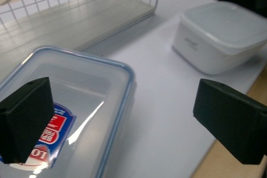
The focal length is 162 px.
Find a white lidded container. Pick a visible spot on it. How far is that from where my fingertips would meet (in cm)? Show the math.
Where the fingertips would meet: pixel (127, 91), depth ≈ 11.2 cm
White lidded container: pixel (219, 35), depth ≈ 23.3 cm
Ahead = object depth − fingertip depth = 23.3 − 11.2 = 12.1 cm
Right of the fingertips ≈ 14.7 cm
Down from the fingertips ≈ -8.1 cm
Distance = √(ahead² + right² + down²) = √(12.1² + 14.7² + (-8.1)²) = 20.7 cm
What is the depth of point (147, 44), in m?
0.313
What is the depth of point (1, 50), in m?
0.260
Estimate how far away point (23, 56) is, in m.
0.254
